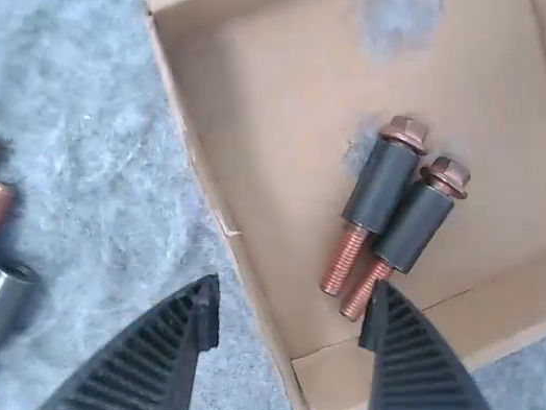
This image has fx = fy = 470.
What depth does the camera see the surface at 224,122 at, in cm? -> 18.4 cm.
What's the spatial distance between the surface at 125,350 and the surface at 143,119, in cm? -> 10.6 cm.
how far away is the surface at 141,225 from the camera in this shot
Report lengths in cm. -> 18.3 cm.
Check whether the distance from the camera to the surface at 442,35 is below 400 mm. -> Yes.
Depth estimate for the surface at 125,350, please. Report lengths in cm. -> 9.7 cm.
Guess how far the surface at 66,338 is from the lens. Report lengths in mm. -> 183 mm.
